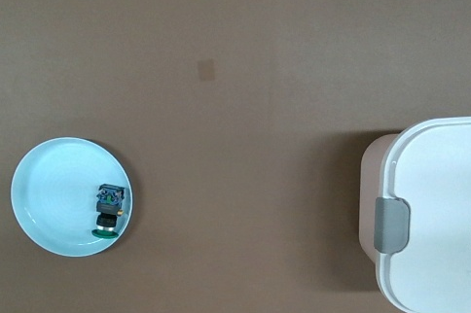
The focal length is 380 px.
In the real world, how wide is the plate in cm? Close to 18.3 centimeters.
